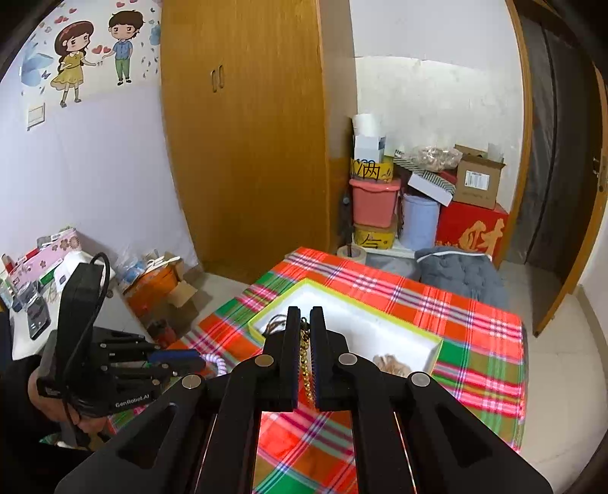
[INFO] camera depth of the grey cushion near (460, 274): 76.0 cm
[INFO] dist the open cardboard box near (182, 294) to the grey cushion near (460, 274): 114.4 cm
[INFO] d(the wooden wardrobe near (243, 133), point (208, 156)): 22.2 cm
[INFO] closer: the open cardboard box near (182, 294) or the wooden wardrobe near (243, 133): the wooden wardrobe
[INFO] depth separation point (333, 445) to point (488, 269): 53.4 cm
